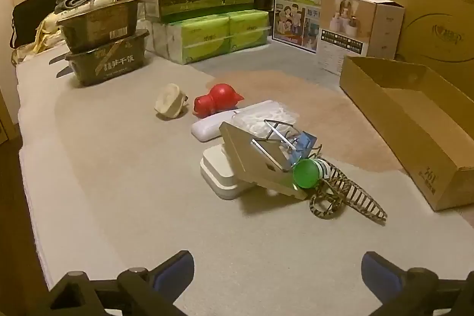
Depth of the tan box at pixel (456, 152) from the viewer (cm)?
39.1 cm
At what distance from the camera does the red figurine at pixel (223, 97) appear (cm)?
39.2 cm
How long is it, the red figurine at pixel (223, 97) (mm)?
65 mm
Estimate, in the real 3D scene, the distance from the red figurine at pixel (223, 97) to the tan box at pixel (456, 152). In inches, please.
14.7 in
